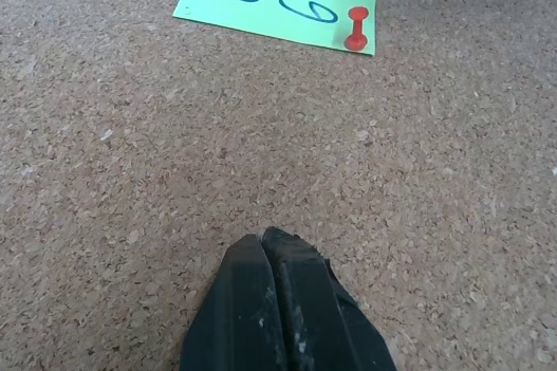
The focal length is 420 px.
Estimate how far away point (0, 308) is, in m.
0.096
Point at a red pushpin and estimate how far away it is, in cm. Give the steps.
Location: (356, 26)
Edge pixels: (355, 51), (357, 7)
Size in pixels = sqrt((357 - 355)^2 + (51 - 7)^2) = 44 px
Actual size: about 1.5 cm
Depth = focal length * actual size / size in pixels = 420 * 1.5 / 44 = 14.3 cm
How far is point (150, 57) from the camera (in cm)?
14.4
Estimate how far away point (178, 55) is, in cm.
14.5
